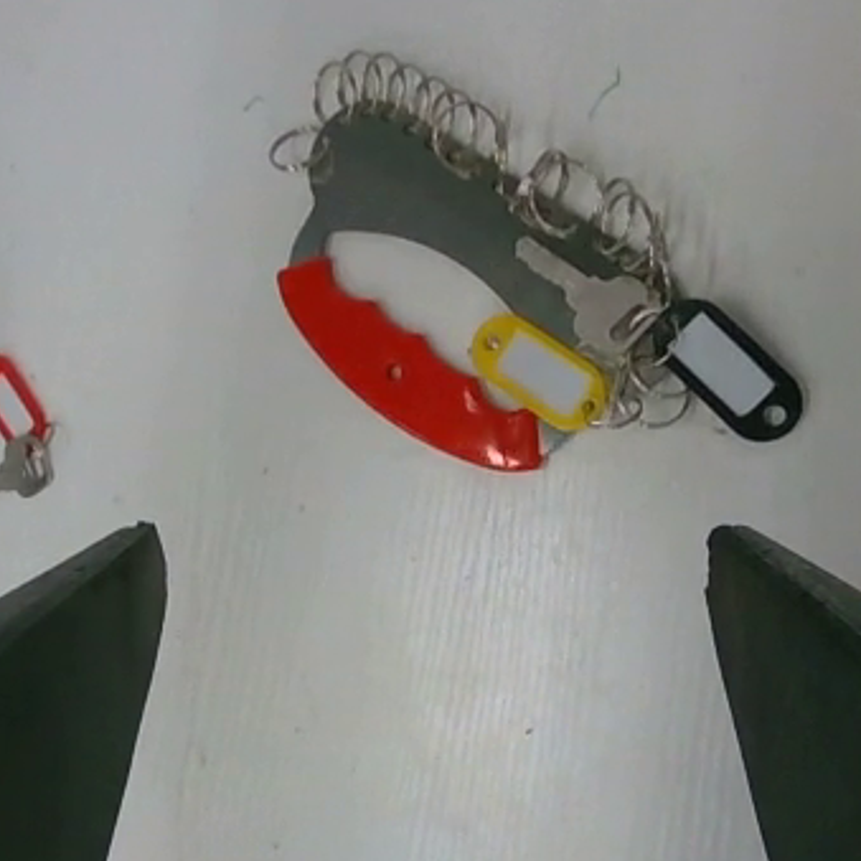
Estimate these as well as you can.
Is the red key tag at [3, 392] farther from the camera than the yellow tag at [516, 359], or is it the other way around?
red key tag
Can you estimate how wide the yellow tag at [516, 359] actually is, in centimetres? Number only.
2.2
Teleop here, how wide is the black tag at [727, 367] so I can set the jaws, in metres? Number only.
0.022
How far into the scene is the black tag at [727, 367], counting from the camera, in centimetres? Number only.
28.0
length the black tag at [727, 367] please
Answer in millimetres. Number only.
47
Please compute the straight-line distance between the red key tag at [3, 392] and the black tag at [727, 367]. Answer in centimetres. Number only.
29.2
